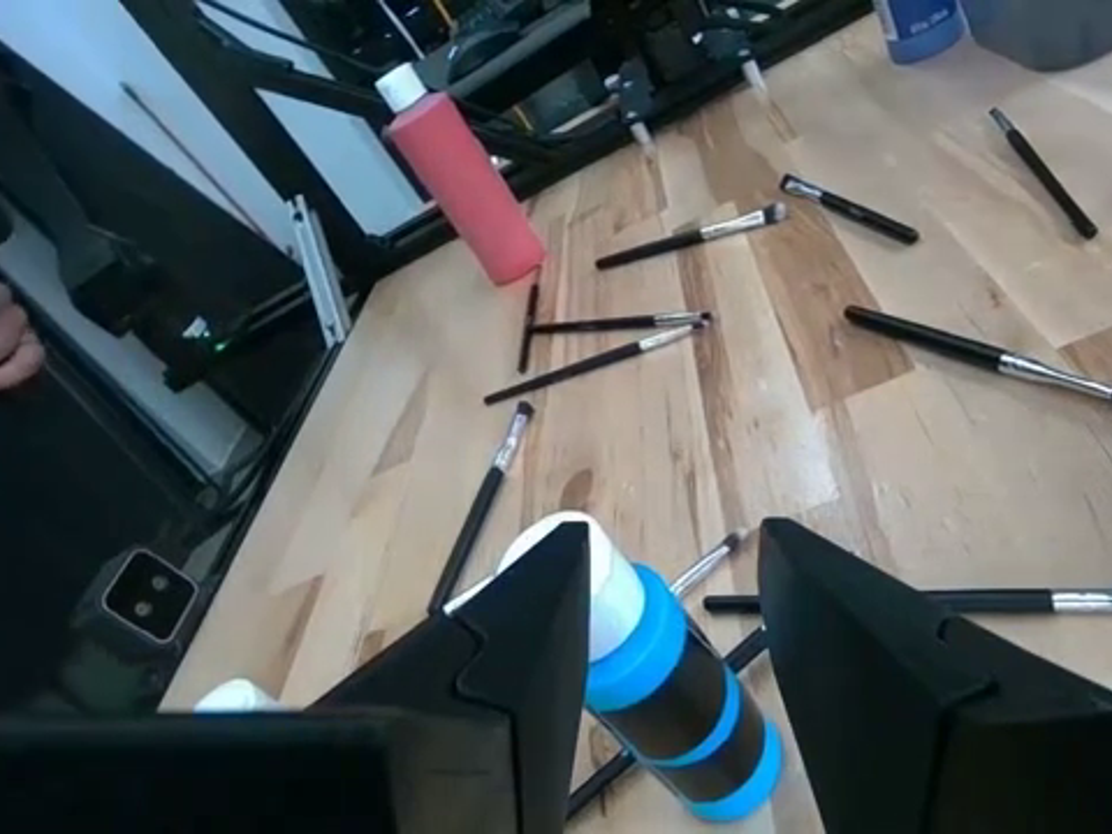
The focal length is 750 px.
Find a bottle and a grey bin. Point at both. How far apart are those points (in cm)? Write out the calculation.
Bottle: pixel (443, 151), depth ≈ 51.8 cm
Grey bin: pixel (1045, 35), depth ≈ 39.9 cm
Difference in the image plane ≈ 35.1 cm
Depth difference = 51.8 − 39.9 = 11.9 cm
Straight-line distance = √(difference in the image plane² + depth difference²) = √(35.1² + 11.9²) = 37.1 cm
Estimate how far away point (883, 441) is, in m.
0.28
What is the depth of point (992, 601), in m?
0.21
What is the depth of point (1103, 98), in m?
0.37
